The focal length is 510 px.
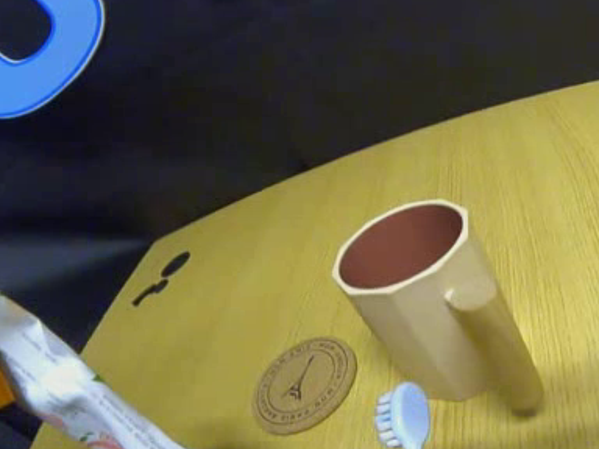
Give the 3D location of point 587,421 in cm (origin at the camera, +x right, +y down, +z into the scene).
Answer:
(12.9, 9.7, 18.2)

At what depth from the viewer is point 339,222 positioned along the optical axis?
0.519 meters

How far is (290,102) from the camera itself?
24.50 inches

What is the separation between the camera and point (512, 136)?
49.0 cm

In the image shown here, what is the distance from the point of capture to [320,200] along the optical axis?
0.601 metres

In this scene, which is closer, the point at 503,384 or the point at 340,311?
the point at 503,384

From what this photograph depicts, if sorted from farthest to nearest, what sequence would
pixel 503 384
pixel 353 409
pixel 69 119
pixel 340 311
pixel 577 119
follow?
pixel 69 119 > pixel 577 119 > pixel 340 311 > pixel 353 409 > pixel 503 384

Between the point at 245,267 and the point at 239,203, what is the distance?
242 mm

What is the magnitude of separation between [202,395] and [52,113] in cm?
51.4

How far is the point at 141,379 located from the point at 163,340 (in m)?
0.060

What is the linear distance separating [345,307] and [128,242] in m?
0.560

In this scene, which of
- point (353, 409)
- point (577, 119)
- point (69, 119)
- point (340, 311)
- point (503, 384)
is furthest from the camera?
point (69, 119)

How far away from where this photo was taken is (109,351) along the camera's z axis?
23.73 inches

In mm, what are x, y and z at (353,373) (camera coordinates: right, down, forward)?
(33, 107, 304)

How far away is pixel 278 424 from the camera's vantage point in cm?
30.0

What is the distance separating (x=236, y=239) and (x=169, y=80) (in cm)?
25.4

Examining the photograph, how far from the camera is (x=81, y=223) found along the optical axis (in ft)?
2.572

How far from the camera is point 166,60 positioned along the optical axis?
590mm

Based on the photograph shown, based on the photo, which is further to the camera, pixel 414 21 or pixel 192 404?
pixel 414 21

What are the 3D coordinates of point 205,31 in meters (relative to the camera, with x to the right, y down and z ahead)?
(-0.123, -0.267, 0.560)

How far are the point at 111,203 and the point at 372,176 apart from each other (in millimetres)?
429

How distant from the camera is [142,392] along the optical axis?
1.481ft

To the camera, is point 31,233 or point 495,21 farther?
point 31,233
